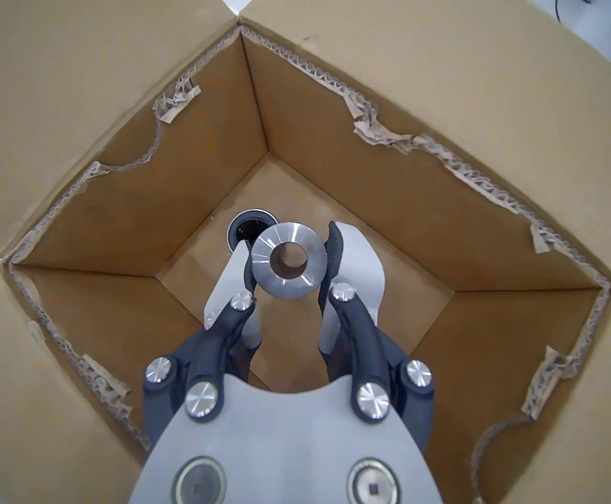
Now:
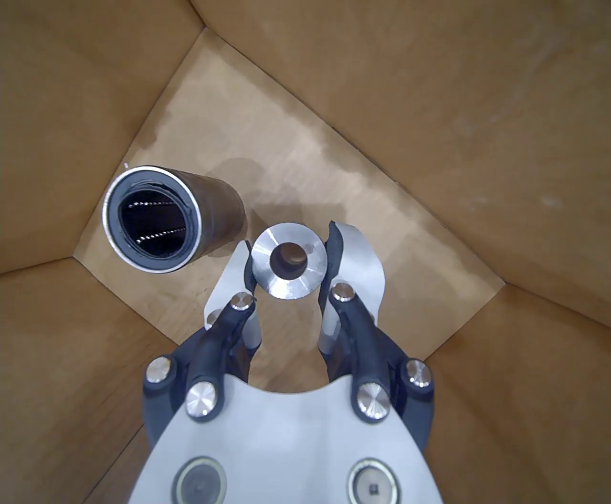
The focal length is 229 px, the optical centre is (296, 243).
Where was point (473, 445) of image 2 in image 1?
[447, 379]
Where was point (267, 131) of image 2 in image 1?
[301, 203]
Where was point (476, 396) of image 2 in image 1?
[445, 355]
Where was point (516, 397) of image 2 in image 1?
[466, 344]
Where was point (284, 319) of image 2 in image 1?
[308, 323]
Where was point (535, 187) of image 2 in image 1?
[427, 212]
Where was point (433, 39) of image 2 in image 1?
[379, 165]
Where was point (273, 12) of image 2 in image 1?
[318, 152]
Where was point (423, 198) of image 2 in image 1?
[392, 238]
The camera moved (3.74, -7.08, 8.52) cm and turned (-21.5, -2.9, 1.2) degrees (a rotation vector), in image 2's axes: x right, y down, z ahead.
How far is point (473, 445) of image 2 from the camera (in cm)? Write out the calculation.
Same point in image 1: (447, 379)
Lens distortion: too large to triangulate
Depth by eye ≈ 10.8 cm
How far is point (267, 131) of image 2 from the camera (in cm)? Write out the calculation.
Same point in image 1: (301, 203)
Lens distortion: small
Corrected for the turn = (301, 203) rotated by (21.5, 2.9, -1.2) degrees = (312, 103)
Shift in x = 312 - 267 = 45 px
Pixels from centre = 312 - 296 = 16 px
Depth = (focal length × move right - pixels from centre × move ahead) / shift = (229 × 3.74 - 16 × 8.52) / 45 = (856.46 - 136.32) / 45 = 720.14 / 45 = 16.0 cm
